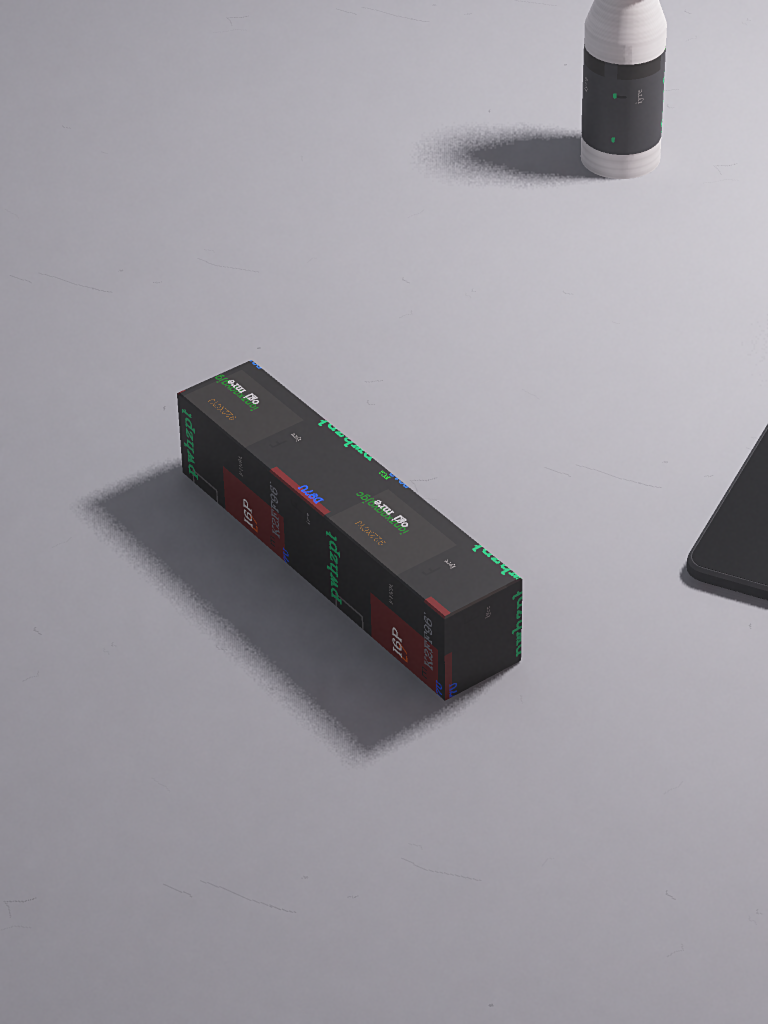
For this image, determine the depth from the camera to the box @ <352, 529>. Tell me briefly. I'd estimate 1.31m.
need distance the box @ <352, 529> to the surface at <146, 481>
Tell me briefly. They're about 0.14m apart.
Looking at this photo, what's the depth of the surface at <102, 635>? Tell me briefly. 1.33m from the camera.
